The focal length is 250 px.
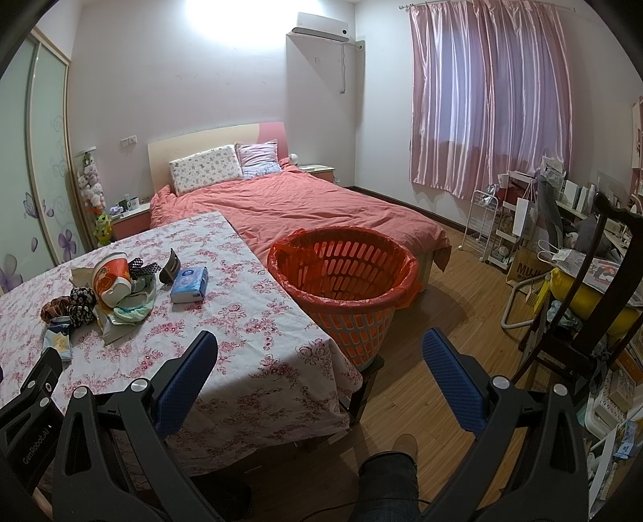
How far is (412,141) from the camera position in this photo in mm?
2330

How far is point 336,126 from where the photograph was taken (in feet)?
9.291

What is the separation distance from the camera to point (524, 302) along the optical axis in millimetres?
1298

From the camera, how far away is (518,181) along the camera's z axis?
1.401 meters

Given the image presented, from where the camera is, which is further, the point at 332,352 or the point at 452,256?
the point at 452,256

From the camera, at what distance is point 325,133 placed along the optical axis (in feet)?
9.193

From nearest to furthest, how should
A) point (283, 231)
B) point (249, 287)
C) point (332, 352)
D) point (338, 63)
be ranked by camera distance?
point (332, 352)
point (249, 287)
point (283, 231)
point (338, 63)

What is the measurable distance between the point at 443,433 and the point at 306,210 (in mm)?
1345

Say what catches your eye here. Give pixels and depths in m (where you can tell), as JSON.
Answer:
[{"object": "dark wooden chair", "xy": [594, 304]}, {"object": "bed", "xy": [321, 212], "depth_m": 1.362}, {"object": "basket", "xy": [344, 283], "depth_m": 0.622}, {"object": "white wire rack", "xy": [482, 224]}]

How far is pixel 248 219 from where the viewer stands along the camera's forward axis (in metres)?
1.326

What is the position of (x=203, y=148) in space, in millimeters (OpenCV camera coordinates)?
(-1135, -1090, 2000)

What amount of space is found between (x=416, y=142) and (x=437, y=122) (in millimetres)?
355

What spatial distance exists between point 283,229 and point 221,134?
63.77 inches

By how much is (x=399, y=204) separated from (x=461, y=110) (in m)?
1.400

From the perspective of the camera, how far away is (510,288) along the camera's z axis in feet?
4.773

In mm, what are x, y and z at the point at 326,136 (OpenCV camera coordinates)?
(53, -1568, 2822)

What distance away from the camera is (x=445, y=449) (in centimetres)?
64.3

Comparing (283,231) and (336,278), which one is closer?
(336,278)
